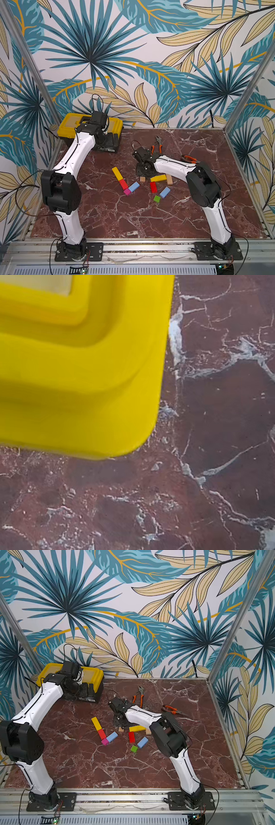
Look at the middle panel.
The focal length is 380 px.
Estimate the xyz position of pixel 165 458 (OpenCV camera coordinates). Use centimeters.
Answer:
(1.8, 3.4, 30.7)

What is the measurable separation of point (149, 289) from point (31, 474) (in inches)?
7.47

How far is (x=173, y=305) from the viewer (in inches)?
12.62

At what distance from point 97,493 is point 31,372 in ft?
0.651

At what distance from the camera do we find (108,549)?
0.283 meters

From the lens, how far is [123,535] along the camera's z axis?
0.289m

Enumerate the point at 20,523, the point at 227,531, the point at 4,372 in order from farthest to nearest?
the point at 227,531 → the point at 20,523 → the point at 4,372

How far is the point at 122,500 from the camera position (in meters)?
0.291

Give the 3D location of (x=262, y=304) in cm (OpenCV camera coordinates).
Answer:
(9.4, -8.1, 34.9)

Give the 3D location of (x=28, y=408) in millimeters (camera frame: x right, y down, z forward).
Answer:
(-35, -1, 115)

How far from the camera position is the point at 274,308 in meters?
0.353

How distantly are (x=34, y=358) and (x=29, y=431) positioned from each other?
28mm

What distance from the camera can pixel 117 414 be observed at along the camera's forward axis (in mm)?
126

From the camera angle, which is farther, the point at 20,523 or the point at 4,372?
the point at 20,523

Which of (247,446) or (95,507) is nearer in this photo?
(95,507)

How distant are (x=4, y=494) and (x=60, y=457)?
0.048 metres

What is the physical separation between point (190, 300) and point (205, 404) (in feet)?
0.256

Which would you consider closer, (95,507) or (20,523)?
(20,523)

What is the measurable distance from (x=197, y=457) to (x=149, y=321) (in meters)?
0.217

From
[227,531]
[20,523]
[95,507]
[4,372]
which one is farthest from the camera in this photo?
[227,531]

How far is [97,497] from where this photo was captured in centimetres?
28.4

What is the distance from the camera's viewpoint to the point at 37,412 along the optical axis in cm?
11.6

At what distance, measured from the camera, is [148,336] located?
110 mm
